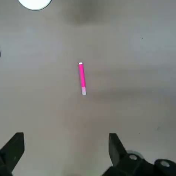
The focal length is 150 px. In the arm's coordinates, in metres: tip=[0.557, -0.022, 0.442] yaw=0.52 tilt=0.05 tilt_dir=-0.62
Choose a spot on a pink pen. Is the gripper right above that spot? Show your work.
Pink pen: at (82, 77)
Going straight down, the gripper lands at: (72, 81)
Offset right in the picture ~ 0.041 m
Offset up in the picture ~ 0.017 m
Picture right, in the arm's axes = (cos(yaw), sin(yaw)) = (cos(0.52), sin(0.52)) = (0.868, 0.497)
Picture up, in the arm's axes = (-sin(yaw), cos(yaw)) = (-0.497, 0.868)
Move = offset right * picture right + offset up * picture up = 0.041 * (0.868, 0.497) + 0.017 * (-0.497, 0.868) = (0.027, 0.035) m
New position = tip + move = (0.557, -0.022) + (0.027, 0.035) = (0.584, 0.013) m
Length of the move = sqrt(0.027**2 + 0.035**2) = 0.044 m
Lined up (within 0.02 m)? 0.044 >= 0.02, so no
